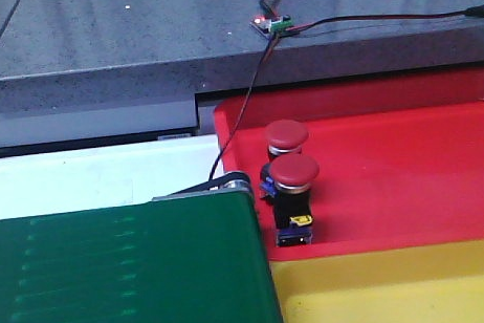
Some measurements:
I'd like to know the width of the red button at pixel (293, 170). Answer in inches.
1.5 in

